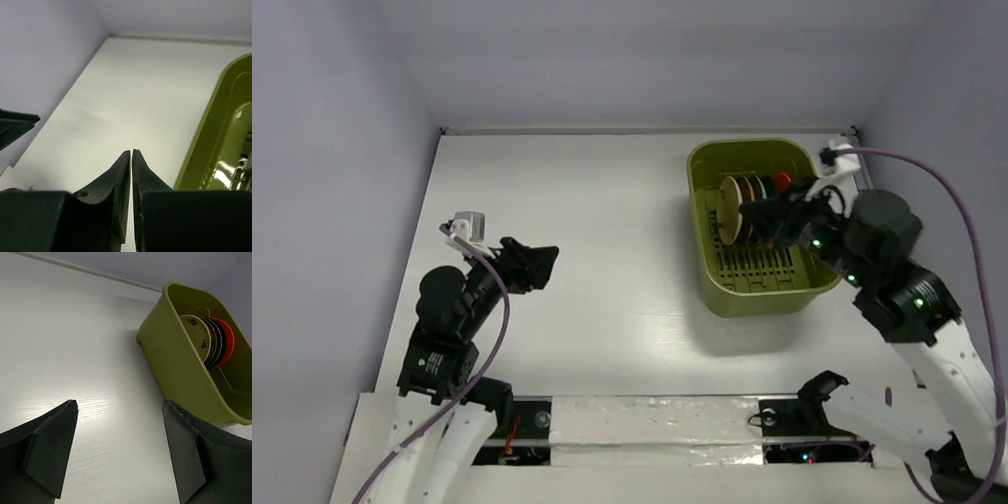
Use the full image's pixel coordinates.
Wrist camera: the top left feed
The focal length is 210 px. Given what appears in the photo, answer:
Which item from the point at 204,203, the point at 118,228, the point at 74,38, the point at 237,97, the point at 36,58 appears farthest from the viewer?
the point at 74,38

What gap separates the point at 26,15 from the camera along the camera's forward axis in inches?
28.26

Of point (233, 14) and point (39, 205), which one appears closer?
point (39, 205)

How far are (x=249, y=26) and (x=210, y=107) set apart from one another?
1.328 ft

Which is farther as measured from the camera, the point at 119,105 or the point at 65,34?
the point at 65,34

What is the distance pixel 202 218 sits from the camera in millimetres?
30

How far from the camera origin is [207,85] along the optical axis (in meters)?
0.60

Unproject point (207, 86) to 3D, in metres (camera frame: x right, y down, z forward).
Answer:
(0.240, -0.117, 0.598)

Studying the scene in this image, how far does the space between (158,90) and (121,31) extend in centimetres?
44.9

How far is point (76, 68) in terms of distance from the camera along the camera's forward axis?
921 mm

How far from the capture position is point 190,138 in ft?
1.77

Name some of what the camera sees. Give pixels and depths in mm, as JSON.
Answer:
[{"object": "rack wall", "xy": [206, 142], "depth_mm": 389}]

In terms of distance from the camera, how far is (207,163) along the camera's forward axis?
41.5 centimetres

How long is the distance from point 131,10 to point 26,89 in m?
0.50

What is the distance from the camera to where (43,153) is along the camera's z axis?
29.86 inches

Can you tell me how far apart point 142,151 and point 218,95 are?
268 millimetres

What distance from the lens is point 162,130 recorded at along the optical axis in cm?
58.8

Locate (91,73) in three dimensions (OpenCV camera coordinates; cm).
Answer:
(-14.5, -21.9, 88.1)
